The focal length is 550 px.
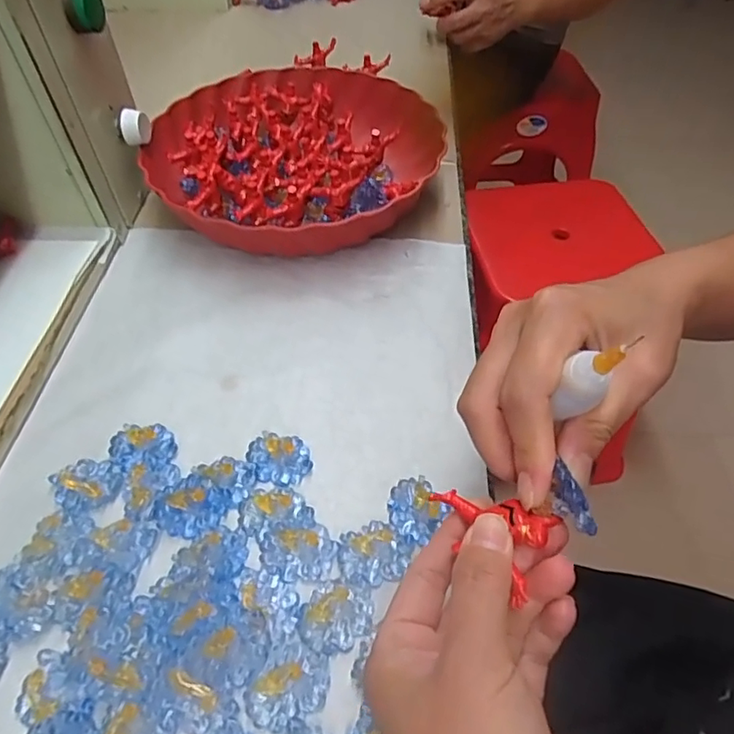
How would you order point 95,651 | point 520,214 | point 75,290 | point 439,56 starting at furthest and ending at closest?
1. point 520,214
2. point 439,56
3. point 75,290
4. point 95,651

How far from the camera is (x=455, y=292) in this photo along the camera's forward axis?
39.4 centimetres

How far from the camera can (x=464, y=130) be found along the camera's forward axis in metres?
1.094

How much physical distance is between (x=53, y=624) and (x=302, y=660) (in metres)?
0.119

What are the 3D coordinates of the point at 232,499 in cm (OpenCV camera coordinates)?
(-7.3, 7.2, 29.6)

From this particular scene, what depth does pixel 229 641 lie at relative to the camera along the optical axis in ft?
0.799

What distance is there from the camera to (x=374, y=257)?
422 mm

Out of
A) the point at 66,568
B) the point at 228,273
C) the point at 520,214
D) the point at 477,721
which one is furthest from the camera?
the point at 520,214

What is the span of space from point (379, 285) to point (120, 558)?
0.791ft

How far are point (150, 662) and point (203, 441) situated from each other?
0.118 m

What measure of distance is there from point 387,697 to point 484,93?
1074 millimetres

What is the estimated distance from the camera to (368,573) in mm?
272

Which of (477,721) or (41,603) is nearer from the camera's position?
(477,721)

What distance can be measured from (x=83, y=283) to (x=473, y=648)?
1.145 ft

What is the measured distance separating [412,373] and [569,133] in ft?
3.126

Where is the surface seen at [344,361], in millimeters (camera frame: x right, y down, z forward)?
(-15, -4, 360)

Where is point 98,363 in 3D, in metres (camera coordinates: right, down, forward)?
(-0.176, -0.002, 0.359)

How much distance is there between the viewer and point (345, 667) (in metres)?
0.248

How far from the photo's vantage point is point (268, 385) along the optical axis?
34.5cm

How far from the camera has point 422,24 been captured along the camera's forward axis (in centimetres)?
68.4

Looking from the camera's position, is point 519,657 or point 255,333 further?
point 255,333

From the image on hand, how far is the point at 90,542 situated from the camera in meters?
0.274

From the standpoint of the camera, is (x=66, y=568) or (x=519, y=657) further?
(x=66, y=568)
